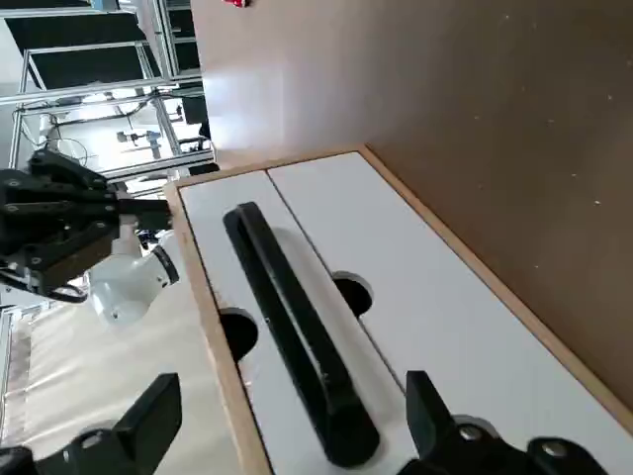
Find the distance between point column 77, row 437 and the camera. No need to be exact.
approx. 10 cm
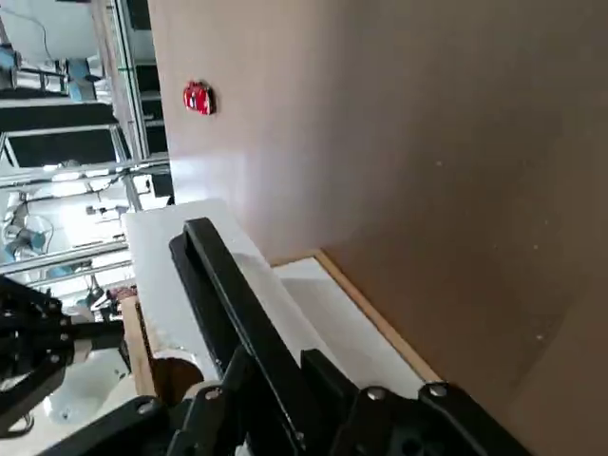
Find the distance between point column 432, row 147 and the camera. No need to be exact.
approx. 24 cm
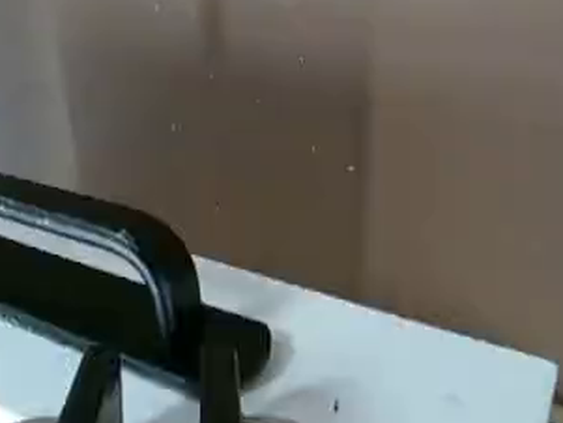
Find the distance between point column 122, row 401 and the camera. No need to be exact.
approx. 16 cm
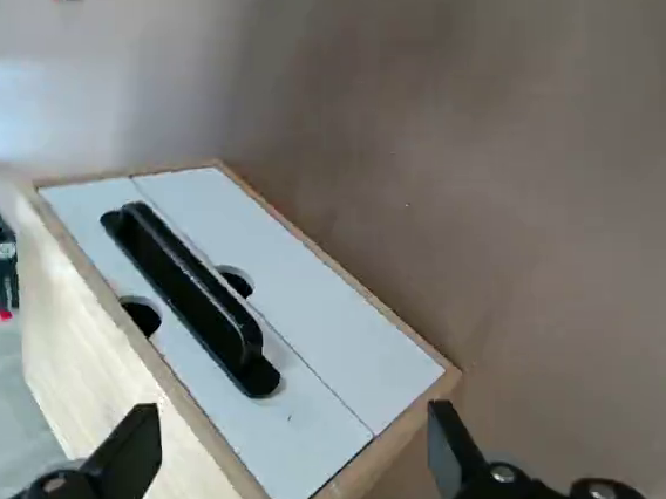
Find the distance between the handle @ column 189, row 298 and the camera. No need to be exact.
approx. 31 cm
